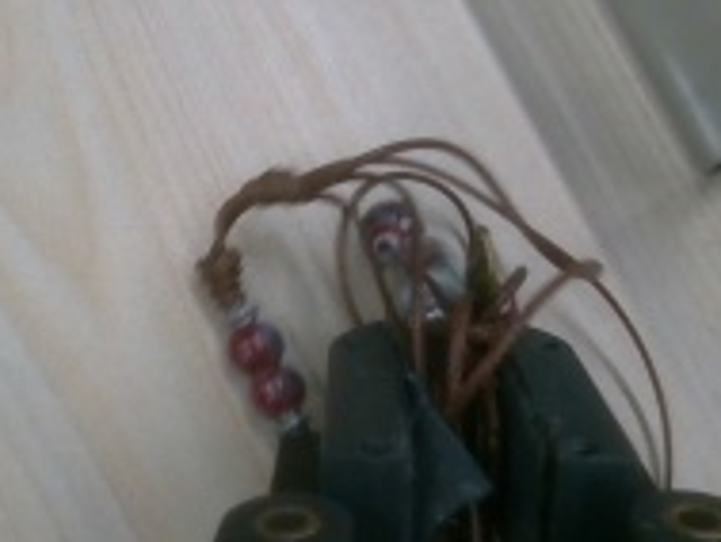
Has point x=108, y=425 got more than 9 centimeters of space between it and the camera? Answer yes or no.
Yes.
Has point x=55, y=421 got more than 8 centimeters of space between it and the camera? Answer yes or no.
Yes.
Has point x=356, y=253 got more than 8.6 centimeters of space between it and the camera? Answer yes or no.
Yes.
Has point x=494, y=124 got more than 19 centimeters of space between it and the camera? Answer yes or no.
No.
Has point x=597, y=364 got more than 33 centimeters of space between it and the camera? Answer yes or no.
No.
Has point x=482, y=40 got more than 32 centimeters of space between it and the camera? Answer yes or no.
No.
